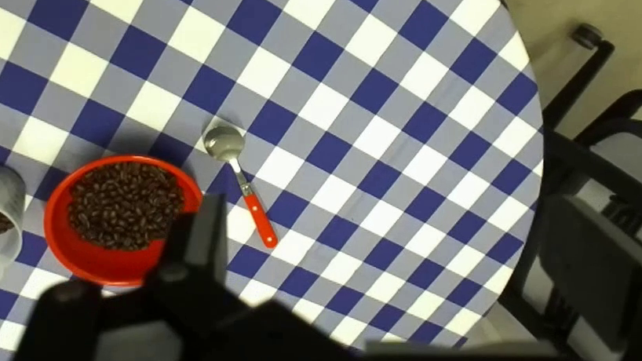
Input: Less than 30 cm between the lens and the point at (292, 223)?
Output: No
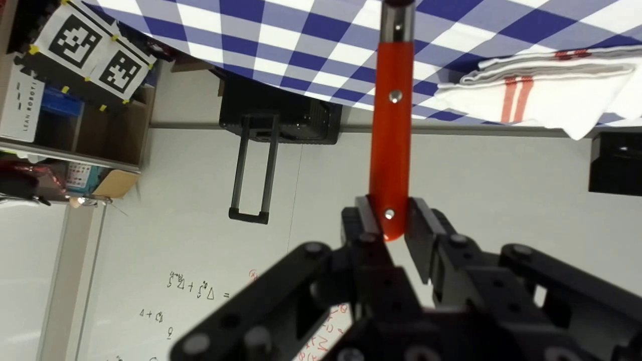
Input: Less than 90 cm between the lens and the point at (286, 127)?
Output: No
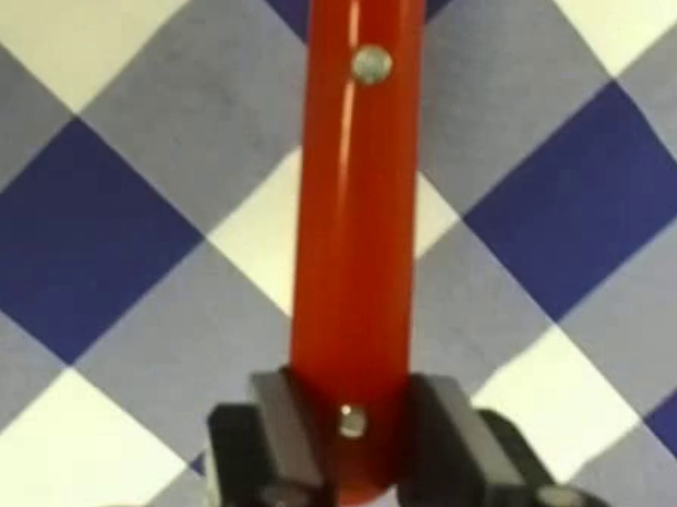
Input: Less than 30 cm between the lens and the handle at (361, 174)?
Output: Yes
